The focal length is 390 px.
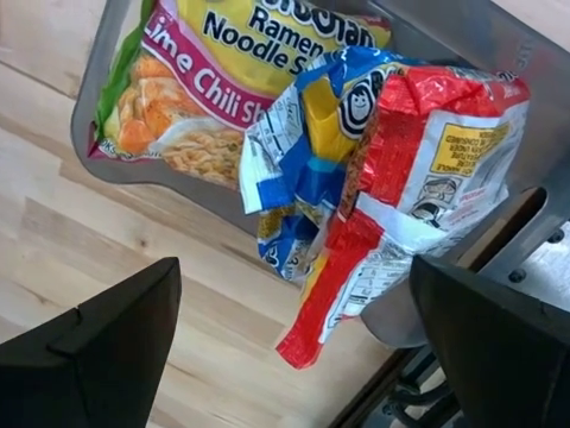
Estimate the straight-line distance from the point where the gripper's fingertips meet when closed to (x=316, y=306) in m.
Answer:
0.034

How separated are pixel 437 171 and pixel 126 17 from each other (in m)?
0.133

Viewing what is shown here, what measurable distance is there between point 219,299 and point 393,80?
23.0 cm

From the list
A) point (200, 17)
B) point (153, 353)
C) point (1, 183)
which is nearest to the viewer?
point (153, 353)

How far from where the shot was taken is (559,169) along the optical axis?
0.219 meters

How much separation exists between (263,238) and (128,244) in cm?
14.4

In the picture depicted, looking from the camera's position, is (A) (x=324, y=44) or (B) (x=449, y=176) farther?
(A) (x=324, y=44)

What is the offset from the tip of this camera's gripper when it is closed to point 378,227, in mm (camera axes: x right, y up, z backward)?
(23, 14, -12)

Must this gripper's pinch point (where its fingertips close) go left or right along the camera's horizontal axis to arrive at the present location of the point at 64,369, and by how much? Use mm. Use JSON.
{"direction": "left", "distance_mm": 38}

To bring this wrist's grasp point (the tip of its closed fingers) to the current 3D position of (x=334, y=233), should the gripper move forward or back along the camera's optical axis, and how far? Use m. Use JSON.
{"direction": "forward", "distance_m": 0.028}

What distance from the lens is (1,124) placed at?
0.840ft

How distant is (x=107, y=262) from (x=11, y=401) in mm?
270

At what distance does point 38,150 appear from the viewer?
26.1cm

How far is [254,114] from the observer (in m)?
0.172

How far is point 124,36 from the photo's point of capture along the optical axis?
0.155m

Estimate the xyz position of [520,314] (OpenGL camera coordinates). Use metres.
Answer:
(0.045, -0.019, -0.076)

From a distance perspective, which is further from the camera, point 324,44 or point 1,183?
point 1,183

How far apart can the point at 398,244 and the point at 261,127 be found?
0.076 metres

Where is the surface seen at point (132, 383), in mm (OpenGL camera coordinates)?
(-31, -34, -77)

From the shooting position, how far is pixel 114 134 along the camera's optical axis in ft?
0.541

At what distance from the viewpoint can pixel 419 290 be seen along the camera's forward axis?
0.382 ft

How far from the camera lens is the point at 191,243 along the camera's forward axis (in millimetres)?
277

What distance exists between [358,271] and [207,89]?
91 millimetres

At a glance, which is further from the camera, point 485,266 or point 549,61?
point 485,266

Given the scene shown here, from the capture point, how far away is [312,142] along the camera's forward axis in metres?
0.133

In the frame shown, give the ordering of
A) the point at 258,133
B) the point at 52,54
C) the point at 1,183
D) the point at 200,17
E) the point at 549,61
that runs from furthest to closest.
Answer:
the point at 1,183 → the point at 52,54 → the point at 549,61 → the point at 258,133 → the point at 200,17

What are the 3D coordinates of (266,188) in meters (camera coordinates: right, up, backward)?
(-0.007, 0.010, -0.153)
